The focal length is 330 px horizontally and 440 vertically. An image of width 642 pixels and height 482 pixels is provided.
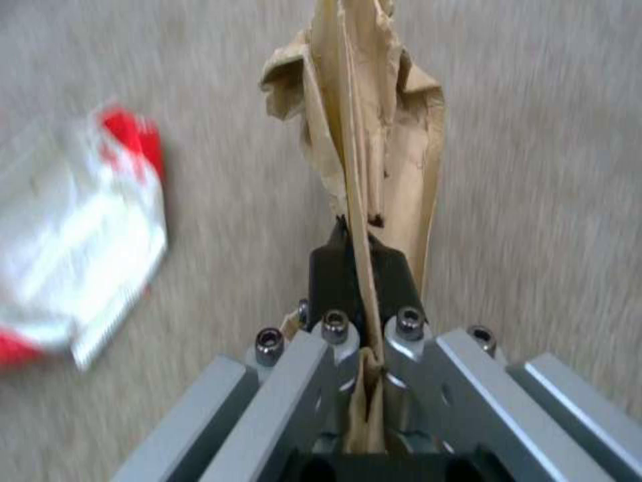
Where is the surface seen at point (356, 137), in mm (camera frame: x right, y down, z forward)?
(12, -29, 119)

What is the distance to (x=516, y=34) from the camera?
27.5 centimetres

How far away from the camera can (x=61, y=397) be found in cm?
18.9

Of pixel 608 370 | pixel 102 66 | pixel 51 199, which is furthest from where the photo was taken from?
pixel 102 66

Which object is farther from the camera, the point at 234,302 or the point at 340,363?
the point at 234,302

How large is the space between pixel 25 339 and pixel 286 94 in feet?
0.550

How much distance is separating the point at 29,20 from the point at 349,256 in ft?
1.418

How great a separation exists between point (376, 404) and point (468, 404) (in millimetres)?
34

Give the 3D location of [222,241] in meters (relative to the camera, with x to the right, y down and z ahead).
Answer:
(-0.068, -0.001, 0.220)

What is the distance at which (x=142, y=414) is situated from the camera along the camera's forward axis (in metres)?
0.181

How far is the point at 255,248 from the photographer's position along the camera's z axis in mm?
216

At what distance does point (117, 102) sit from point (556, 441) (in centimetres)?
33.9

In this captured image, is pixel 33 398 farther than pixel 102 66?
No

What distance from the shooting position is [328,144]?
0.417 ft

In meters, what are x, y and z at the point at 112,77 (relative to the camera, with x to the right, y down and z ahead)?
(-0.194, -0.113, 0.299)

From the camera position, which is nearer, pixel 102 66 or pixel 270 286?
pixel 270 286

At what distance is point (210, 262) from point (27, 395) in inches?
4.61

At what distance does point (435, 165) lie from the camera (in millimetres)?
158

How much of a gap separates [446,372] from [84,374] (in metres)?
0.210

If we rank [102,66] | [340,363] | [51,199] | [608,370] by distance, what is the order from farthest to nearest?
[102,66] > [51,199] > [608,370] > [340,363]

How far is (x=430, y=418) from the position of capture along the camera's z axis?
8.4 centimetres

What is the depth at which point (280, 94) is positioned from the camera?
0.143m

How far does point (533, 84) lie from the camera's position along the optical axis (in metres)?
0.252
